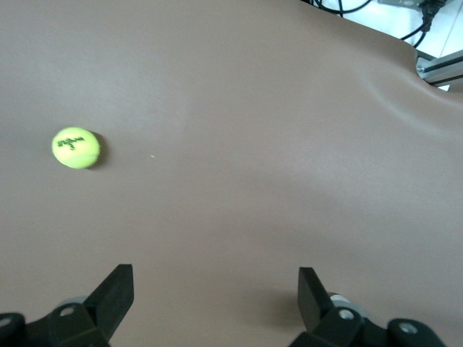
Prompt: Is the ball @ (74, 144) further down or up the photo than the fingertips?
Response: up

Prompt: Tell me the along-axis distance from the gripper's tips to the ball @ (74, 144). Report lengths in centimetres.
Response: 29.0

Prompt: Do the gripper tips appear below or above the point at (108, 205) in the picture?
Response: below

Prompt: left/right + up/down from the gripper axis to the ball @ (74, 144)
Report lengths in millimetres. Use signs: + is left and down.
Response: (+245, -88)

